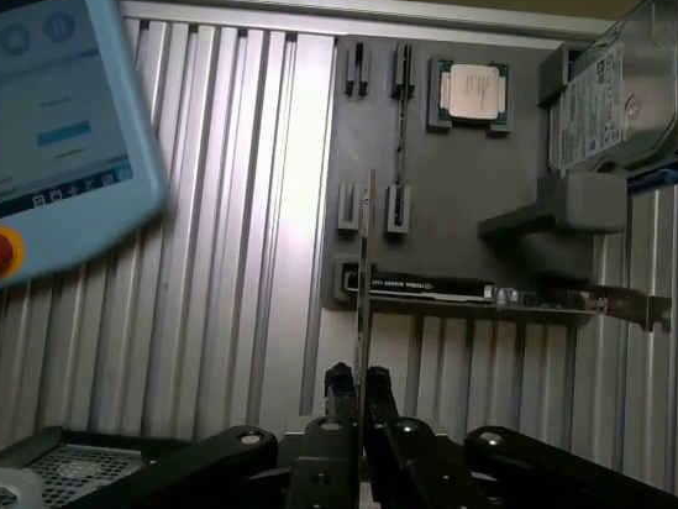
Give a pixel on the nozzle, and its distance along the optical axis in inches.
I can't tell, because I don't see any nozzle.
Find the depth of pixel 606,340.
Depth: 15.0 inches.
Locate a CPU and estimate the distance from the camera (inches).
474,92, 14.5 inches
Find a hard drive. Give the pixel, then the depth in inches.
627,79, 11.0 inches
